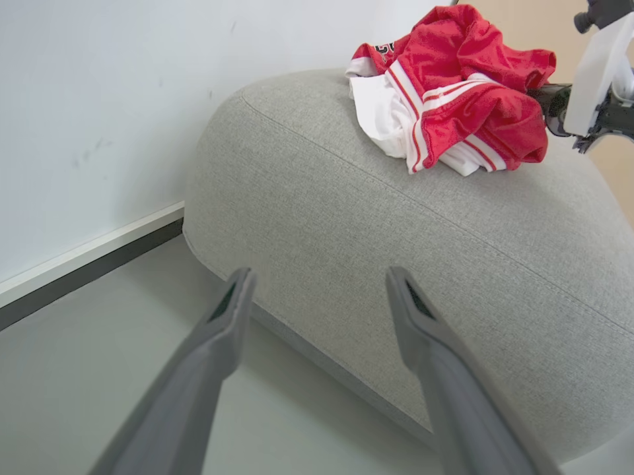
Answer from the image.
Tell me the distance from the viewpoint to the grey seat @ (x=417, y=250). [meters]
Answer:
About 0.301m
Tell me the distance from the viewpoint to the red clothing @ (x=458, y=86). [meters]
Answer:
About 0.287m
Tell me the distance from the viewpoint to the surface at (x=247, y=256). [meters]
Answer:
About 0.401m
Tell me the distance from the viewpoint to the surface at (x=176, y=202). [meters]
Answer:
About 0.551m
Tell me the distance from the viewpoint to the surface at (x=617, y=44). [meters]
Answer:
About 0.230m
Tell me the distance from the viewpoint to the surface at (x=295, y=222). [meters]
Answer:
About 0.346m
